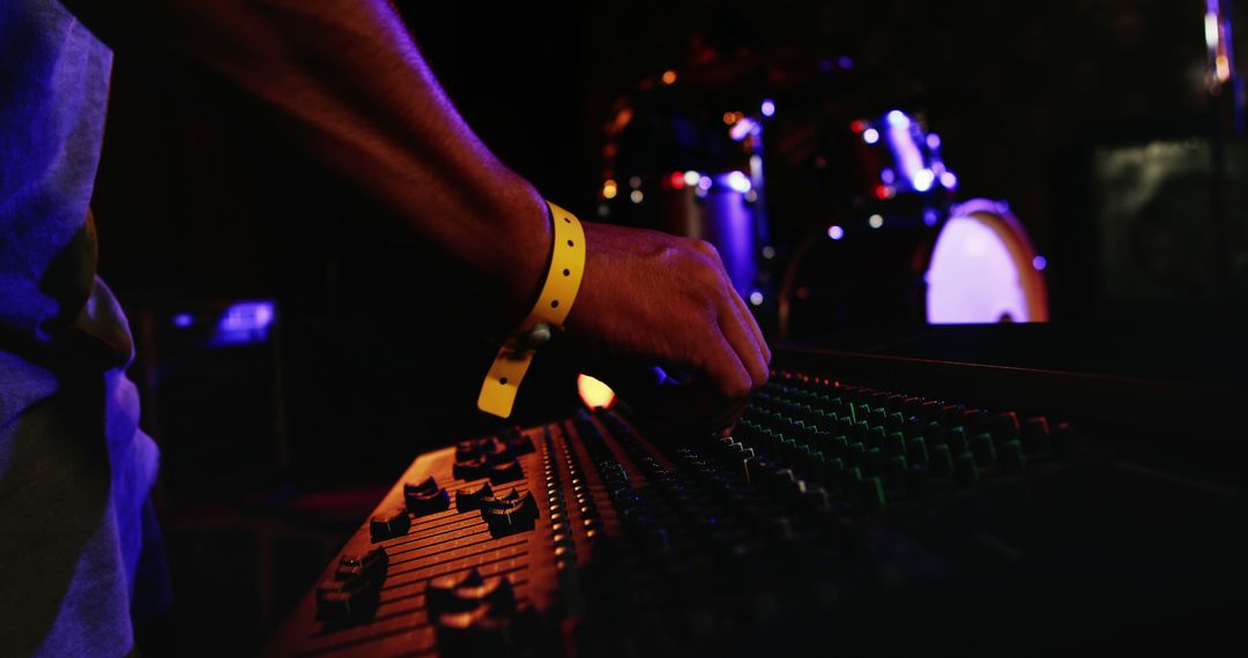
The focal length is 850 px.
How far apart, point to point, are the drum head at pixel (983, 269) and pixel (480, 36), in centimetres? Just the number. 162.6
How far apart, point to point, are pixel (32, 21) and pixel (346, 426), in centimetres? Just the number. 157.5
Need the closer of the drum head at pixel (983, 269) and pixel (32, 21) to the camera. pixel (32, 21)
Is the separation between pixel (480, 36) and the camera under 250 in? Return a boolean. True
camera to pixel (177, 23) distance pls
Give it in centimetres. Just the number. 52.1
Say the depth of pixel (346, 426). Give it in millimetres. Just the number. 2139
